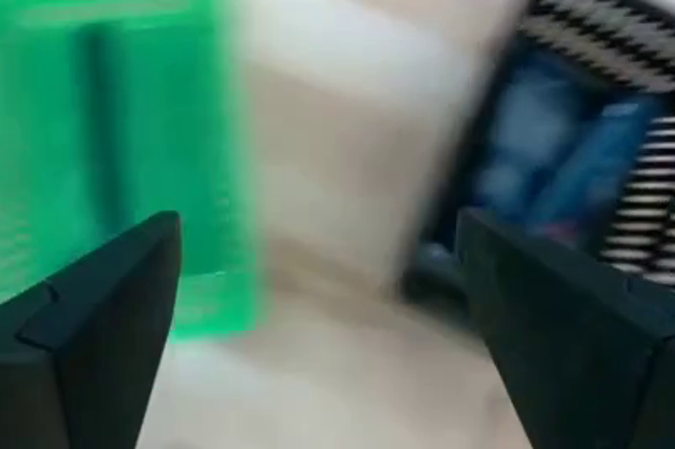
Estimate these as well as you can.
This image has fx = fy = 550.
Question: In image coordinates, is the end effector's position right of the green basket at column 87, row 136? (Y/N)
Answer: Y.

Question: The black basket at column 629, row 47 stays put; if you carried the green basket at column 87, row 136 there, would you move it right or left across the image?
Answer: right

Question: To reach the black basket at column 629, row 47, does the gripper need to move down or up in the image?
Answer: up

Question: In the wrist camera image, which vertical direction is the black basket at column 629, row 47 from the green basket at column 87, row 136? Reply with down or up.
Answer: up

